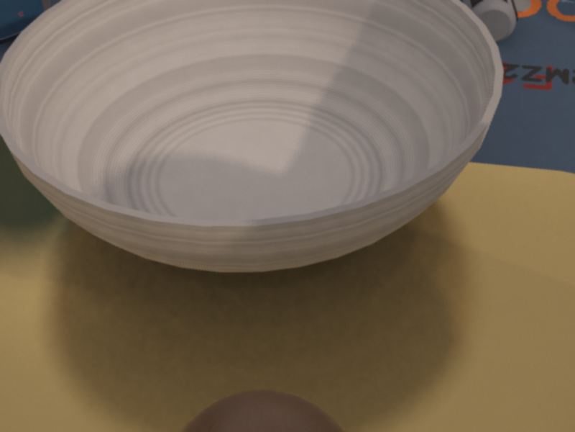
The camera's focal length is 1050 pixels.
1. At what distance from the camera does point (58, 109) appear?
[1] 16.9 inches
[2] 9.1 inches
[1] 16.9 inches
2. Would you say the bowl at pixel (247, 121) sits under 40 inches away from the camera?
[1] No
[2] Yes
[2] Yes
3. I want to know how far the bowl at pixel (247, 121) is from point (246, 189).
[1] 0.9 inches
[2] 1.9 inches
[2] 1.9 inches
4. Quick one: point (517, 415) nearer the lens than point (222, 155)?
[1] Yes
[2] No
[1] Yes
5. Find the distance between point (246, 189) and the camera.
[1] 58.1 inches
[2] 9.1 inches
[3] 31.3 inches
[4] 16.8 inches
[4] 16.8 inches
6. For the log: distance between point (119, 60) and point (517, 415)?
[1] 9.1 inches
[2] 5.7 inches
[1] 9.1 inches
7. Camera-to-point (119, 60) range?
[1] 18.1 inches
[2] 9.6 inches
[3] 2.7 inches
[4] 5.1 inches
[1] 18.1 inches
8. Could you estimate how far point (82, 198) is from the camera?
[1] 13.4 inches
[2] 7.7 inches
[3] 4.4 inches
[1] 13.4 inches
